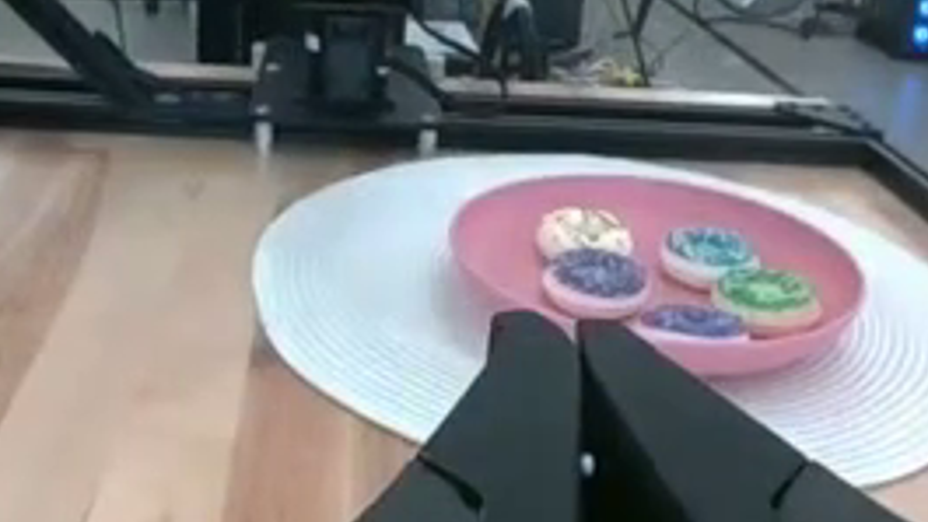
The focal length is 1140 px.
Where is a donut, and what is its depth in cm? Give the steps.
Position in the image: (593, 278)
Edges: (544, 283), (646, 283)
Apparent size = 646 - 544 = 102 px
True size ≈ 4.9 cm
Depth = focal length * true size / apparent size = 1140 * 4.9 / 102 = 54.8 cm
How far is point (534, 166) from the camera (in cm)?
72.8
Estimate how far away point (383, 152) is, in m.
0.74
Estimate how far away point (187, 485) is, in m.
0.40
